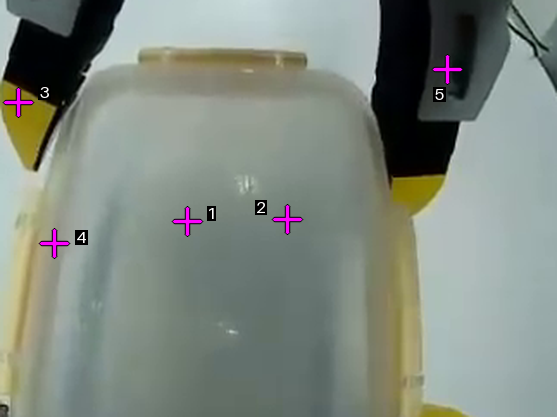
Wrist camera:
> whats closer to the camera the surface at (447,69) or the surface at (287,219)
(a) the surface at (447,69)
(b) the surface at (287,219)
a
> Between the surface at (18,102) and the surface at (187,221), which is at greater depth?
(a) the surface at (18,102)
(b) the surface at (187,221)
b
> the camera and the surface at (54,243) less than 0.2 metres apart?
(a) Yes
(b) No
a
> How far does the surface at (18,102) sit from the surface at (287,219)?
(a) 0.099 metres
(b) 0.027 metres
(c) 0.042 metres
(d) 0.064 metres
a
